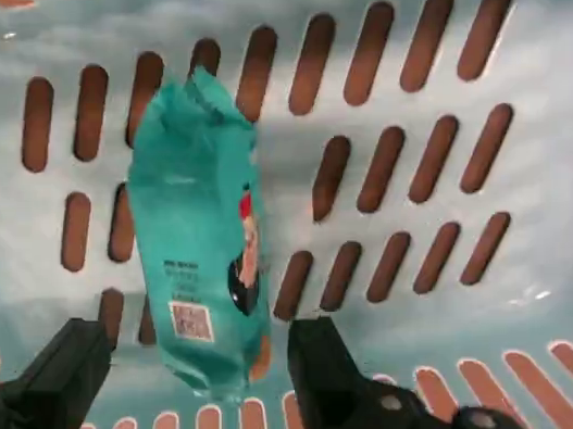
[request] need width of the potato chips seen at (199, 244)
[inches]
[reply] 1.6 in
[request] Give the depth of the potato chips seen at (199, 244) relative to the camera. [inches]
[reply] 5.3 in
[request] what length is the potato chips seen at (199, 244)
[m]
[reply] 0.113 m
